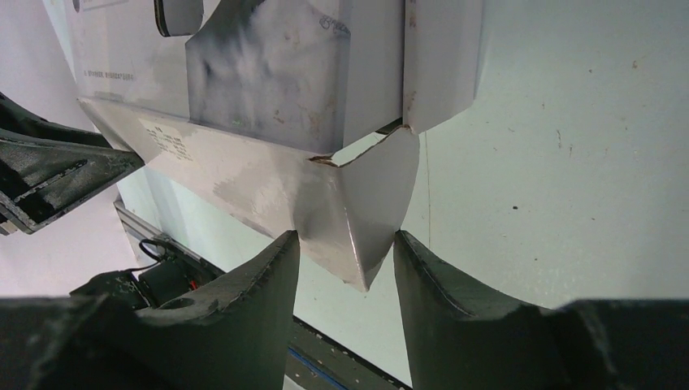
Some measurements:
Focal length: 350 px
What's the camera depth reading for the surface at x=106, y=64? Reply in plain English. Somewhere near 20.5 cm.
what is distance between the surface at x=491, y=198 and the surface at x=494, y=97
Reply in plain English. Close to 5.4 cm.
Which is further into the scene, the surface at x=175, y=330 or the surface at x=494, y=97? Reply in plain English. Looks like the surface at x=494, y=97.
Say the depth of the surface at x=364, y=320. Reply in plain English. 31.1 cm or so.
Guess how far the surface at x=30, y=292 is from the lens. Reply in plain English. 67.0 cm from the camera.
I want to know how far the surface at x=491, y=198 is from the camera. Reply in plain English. Estimated at 18.9 cm.
